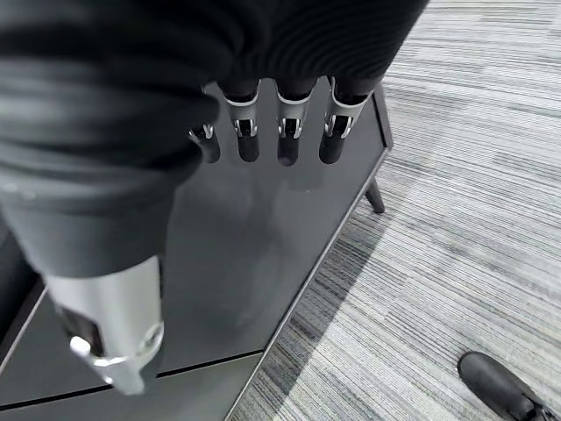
Which one is closer to the lens, the spot at pixel x=138, y=225 or the spot at pixel x=270, y=317, in this image?
=> The spot at pixel x=138, y=225
How far away does the spot at pixel x=428, y=324 sit from the point where this was shot?
=> 545 mm
Which lies at a shorter distance from the camera: the spot at pixel x=485, y=355 or the spot at pixel x=404, y=306?
=> The spot at pixel x=485, y=355
What's the spatial distance between the spot at pixel x=428, y=324 and the spot at pixel x=270, y=317?
=> 346 mm
Give me the depth of the spot at pixel x=287, y=18.
=> 65 mm
From the camera, how far is the spot at pixel x=190, y=39?
=> 54 mm
need distance the spot at pixel x=404, y=306 to the spot at pixel x=485, y=355
=> 145 mm
